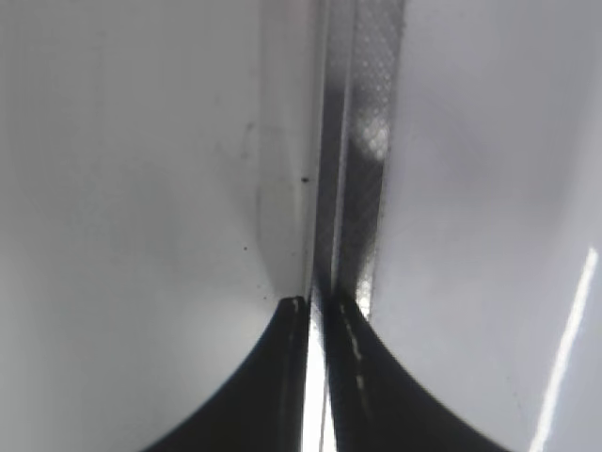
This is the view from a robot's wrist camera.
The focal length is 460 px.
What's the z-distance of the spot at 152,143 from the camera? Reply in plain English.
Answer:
Close to 10.5 centimetres.
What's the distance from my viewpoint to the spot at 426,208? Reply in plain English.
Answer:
Roughly 11.3 centimetres.
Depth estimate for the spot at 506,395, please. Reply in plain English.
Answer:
Somewhere near 13.5 centimetres.
